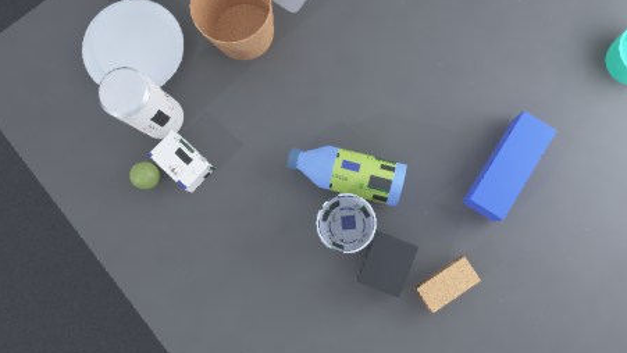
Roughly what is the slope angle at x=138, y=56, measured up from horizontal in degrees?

0°

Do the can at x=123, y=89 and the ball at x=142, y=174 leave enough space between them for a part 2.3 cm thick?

yes

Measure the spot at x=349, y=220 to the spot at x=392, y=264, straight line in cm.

9.5 cm

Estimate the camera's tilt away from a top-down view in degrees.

10°

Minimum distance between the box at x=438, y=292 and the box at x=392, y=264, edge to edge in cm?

2.1 cm

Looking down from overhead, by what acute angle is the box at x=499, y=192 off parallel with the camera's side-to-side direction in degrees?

57°

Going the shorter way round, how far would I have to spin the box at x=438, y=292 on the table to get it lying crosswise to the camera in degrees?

32°

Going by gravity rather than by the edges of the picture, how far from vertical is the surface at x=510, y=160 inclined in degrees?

90°

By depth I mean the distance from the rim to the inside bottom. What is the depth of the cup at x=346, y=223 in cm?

7.9 cm

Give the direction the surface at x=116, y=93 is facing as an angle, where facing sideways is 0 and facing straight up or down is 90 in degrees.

90°

